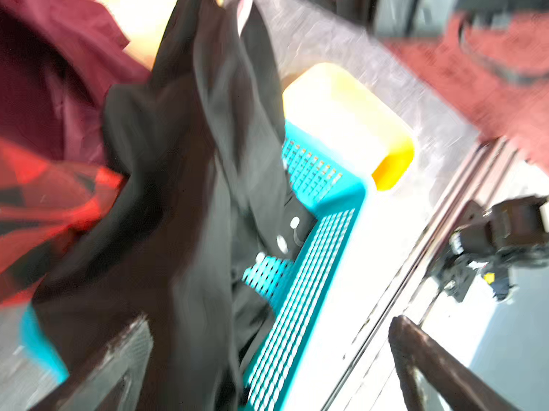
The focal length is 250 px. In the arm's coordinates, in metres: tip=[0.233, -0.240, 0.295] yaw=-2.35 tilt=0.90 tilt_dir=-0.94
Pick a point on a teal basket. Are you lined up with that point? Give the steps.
Teal basket: at (293, 285)
Where the gripper would land if lowered straight down: (230, 311)
Error right in the picture ≈ 0.086 m
Error up in the picture ≈ 0.032 m
Picture right, in the arm's axes = (cos(yaw), sin(yaw)) = (cos(-2.35), sin(-2.35)) = (-0.703, -0.711)
Picture up, in the arm's axes = (-sin(yaw), cos(yaw)) = (0.711, -0.703)
Move = error right × picture right + error up × picture up = 0.086 × (-0.703, -0.711) + 0.032 × (0.711, -0.703) = (-0.038, -0.084) m
Target = tip + move = (0.233, -0.240) + (-0.038, -0.084) = (0.195, -0.324) m
Distance to move = √((-0.038)² + (-0.084)²) = 0.092 m
Lined up (within 0.02 m)? 0.092 ≥ 0.02, so no
